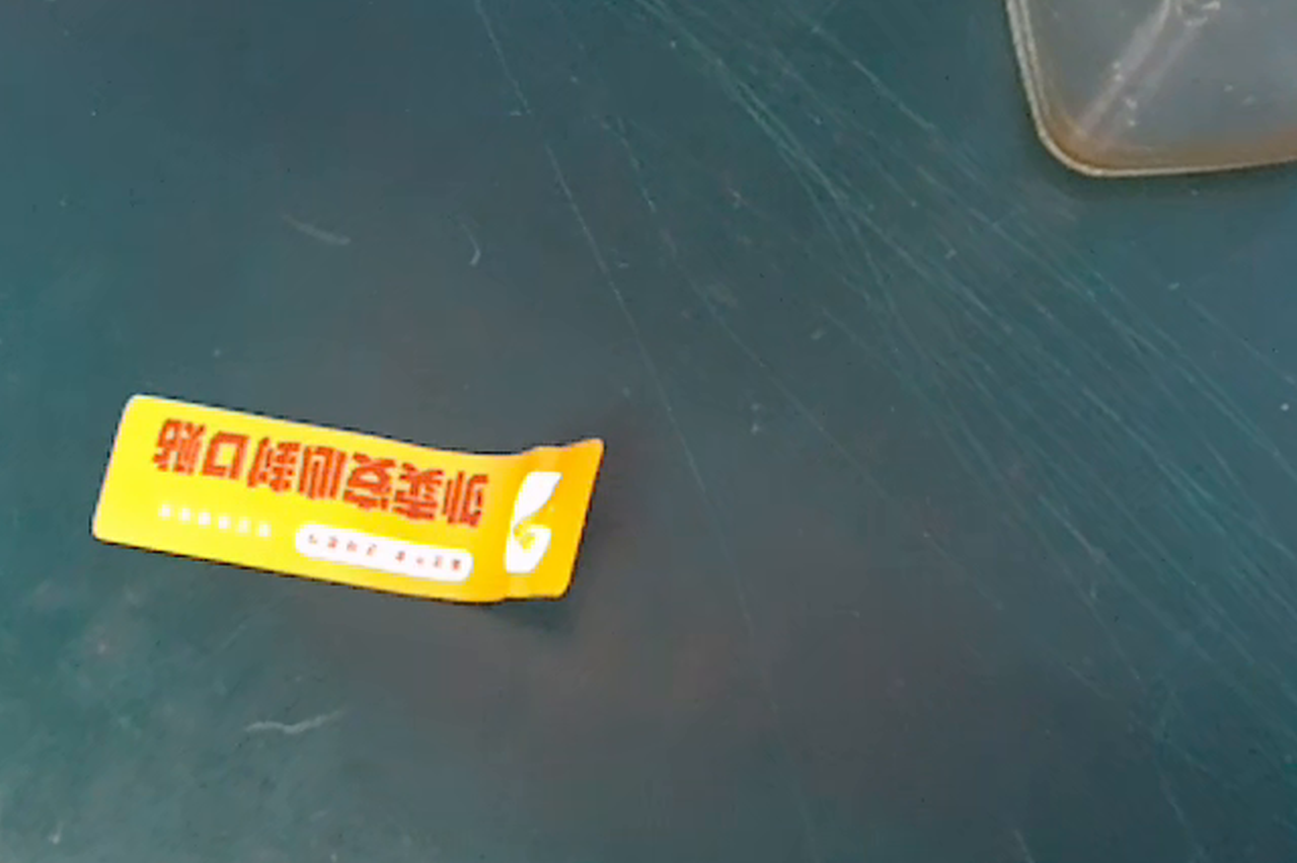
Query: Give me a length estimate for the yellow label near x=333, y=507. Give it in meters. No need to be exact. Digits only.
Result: 0.07
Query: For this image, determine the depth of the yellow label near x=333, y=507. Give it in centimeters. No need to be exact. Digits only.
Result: 20
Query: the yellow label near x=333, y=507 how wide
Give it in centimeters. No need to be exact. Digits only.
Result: 2
